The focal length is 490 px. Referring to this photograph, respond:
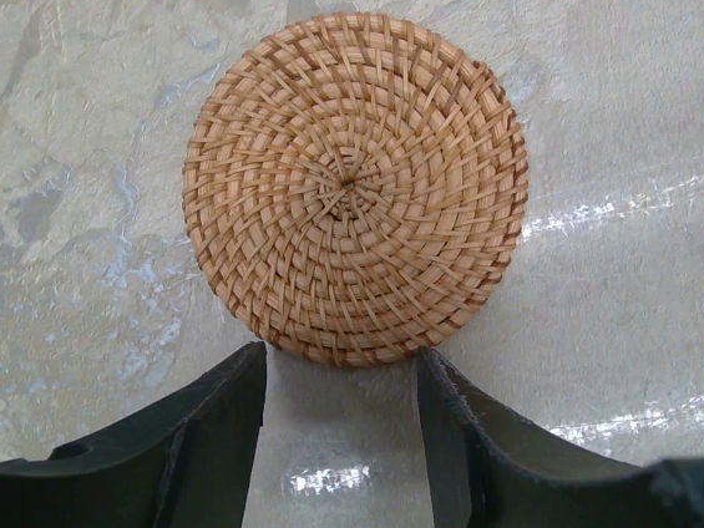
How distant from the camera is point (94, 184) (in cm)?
17.0

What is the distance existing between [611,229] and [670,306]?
0.093 feet

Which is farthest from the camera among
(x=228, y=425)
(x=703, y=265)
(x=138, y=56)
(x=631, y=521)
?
(x=138, y=56)

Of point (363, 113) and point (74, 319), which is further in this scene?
point (74, 319)

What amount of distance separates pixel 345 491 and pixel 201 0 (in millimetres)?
167

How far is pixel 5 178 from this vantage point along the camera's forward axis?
0.176 meters

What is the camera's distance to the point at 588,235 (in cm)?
14.0

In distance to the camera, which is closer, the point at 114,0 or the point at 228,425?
the point at 228,425

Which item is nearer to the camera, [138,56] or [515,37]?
[515,37]

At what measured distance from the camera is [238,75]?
0.504 feet

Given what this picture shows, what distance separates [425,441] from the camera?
12.5 centimetres

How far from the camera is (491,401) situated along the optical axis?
0.314ft

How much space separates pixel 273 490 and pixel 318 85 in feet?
0.434

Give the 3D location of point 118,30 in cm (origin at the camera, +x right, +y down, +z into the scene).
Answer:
(-7.8, -7.8, 16.6)

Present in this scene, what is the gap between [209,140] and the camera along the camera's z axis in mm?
156

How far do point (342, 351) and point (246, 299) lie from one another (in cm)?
3.5

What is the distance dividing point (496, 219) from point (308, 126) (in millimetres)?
63

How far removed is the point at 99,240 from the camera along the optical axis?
0.558 feet

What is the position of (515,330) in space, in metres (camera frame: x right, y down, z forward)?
(0.050, 0.020, 0.145)

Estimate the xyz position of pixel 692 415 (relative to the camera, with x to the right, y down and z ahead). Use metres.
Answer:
(0.100, 0.044, 0.137)

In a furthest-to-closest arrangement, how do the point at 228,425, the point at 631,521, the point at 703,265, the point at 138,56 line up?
1. the point at 138,56
2. the point at 703,265
3. the point at 228,425
4. the point at 631,521

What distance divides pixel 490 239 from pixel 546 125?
1.48 inches

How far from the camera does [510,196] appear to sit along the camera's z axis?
140 millimetres
